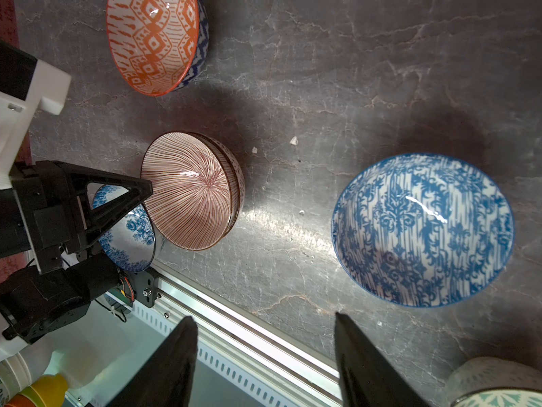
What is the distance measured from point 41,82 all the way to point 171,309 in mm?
339

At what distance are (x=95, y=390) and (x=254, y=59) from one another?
797 millimetres

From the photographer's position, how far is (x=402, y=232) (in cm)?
22.6

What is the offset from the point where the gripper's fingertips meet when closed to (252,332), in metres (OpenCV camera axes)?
(-0.024, 0.128, 0.241)

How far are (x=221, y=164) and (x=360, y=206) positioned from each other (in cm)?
14.0

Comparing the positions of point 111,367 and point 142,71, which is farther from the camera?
point 111,367

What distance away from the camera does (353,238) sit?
225 mm

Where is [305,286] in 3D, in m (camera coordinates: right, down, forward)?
(0.042, 0.096, 0.289)

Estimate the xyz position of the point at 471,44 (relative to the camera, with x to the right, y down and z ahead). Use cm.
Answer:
(15.8, -11.7, 18.4)

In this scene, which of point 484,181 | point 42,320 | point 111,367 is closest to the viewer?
point 484,181

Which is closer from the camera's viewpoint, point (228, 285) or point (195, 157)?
point (195, 157)

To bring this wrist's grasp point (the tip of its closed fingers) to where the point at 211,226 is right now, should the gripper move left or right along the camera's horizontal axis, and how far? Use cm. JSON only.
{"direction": "left", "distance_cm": 6.3}

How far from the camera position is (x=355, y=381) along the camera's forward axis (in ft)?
0.261

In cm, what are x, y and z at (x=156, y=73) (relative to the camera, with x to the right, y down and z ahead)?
(-13.5, -14.2, 26.0)

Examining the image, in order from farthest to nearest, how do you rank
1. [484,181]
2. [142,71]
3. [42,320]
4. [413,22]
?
[42,320] → [142,71] → [413,22] → [484,181]

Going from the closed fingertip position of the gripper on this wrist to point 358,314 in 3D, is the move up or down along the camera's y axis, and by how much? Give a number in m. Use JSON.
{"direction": "down", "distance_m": 0.072}

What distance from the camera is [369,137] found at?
22.4cm

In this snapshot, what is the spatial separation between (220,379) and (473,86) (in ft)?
1.593

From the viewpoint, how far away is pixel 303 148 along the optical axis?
0.814ft

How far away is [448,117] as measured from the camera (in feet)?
0.657

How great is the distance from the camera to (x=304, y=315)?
300mm

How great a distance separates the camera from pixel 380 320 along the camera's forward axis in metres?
0.267

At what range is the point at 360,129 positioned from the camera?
225 mm

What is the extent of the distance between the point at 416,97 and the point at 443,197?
85mm

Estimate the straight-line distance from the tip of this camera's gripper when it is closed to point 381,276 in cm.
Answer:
15.7

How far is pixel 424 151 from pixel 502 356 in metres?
0.204

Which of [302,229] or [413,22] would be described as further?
[302,229]
